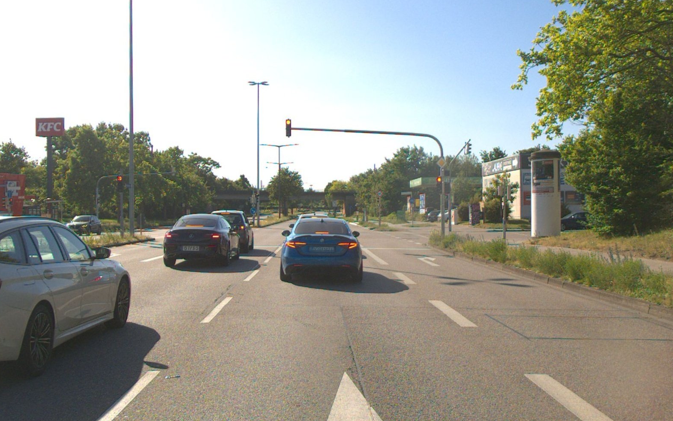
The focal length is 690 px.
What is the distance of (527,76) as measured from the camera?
23.5m

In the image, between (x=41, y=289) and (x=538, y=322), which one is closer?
(x=41, y=289)

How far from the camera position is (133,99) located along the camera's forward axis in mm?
36273

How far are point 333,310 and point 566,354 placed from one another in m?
4.32

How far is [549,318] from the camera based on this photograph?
10659mm

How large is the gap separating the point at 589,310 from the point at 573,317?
1027 mm

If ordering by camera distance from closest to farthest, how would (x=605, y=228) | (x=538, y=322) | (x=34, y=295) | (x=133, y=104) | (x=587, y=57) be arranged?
(x=34, y=295) → (x=538, y=322) → (x=587, y=57) → (x=605, y=228) → (x=133, y=104)

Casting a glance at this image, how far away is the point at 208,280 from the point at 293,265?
2.16 meters

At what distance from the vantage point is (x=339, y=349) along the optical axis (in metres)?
7.89

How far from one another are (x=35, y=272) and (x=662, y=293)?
32.5ft

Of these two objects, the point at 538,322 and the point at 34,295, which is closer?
the point at 34,295

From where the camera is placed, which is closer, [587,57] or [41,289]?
[41,289]

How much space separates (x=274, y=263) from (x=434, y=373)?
14.6 meters

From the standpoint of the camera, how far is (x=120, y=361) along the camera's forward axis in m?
7.15

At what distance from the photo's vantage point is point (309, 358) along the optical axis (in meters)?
7.38

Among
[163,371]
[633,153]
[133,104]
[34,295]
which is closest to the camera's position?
[34,295]

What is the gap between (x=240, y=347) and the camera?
798 cm

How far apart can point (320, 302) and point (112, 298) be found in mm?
4315

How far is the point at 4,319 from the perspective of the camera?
577cm

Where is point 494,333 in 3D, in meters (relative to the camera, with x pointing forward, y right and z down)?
(9.18, 2.09, 1.56)

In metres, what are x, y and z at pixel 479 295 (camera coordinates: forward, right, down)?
(13.55, 2.79, 1.59)

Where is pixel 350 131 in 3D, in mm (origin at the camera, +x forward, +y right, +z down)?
(35471, 689, -3844)

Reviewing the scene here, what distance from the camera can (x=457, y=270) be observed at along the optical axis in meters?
19.5
